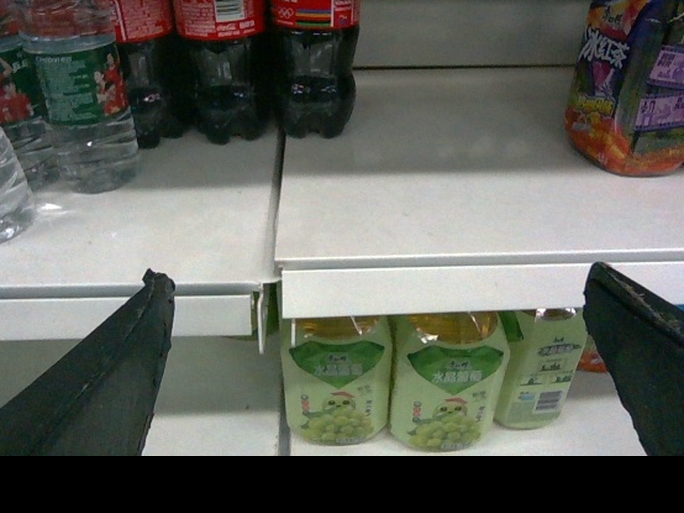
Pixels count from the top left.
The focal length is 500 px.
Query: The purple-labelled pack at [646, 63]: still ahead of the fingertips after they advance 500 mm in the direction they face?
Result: no
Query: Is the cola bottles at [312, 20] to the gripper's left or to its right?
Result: Measured against the claw, the cola bottles at [312, 20] lies left.
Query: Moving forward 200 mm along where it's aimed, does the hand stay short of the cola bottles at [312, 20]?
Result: yes
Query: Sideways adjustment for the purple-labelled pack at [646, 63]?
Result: Measured left/right from the fingertips, the purple-labelled pack at [646, 63] sits 214 mm right.
